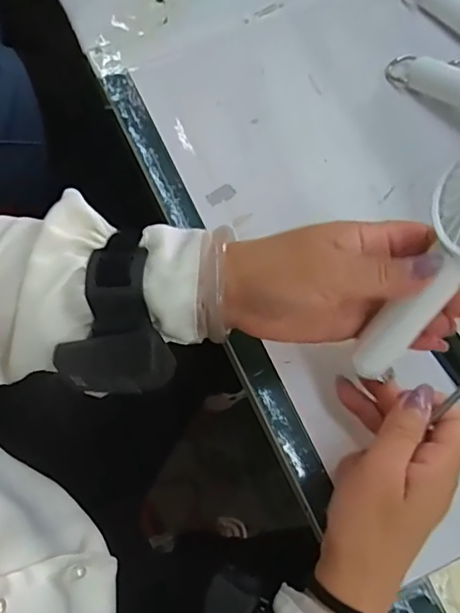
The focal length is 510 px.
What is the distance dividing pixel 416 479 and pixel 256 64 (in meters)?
0.370

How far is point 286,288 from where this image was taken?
0.278 m

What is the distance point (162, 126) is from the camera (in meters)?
0.435

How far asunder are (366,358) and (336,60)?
299 mm

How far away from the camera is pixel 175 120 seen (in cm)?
43.7

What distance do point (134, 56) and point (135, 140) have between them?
87 millimetres

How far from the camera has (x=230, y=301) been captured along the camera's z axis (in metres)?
0.297

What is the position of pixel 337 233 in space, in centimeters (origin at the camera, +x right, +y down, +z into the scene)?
(5.8, -3.8, 28.9)

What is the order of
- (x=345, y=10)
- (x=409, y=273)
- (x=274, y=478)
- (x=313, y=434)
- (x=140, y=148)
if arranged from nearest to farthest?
(x=409, y=273)
(x=313, y=434)
(x=140, y=148)
(x=345, y=10)
(x=274, y=478)

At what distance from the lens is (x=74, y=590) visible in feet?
0.986

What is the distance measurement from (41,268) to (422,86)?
356mm

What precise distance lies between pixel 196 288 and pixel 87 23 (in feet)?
1.028

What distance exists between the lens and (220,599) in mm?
280

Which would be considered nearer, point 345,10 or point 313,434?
point 313,434

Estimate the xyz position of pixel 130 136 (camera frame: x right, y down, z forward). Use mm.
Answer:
(-82, -136, 431)

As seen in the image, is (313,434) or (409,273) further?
(313,434)

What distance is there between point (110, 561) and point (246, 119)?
357 mm

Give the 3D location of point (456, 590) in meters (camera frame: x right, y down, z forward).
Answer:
(0.144, 0.182, 0.318)

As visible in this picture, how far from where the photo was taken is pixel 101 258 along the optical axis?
12.01 inches

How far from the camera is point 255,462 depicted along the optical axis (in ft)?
3.446

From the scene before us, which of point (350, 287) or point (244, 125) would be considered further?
point (244, 125)

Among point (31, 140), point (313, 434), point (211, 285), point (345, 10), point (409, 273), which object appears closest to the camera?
point (409, 273)

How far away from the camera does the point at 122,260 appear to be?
0.992 feet
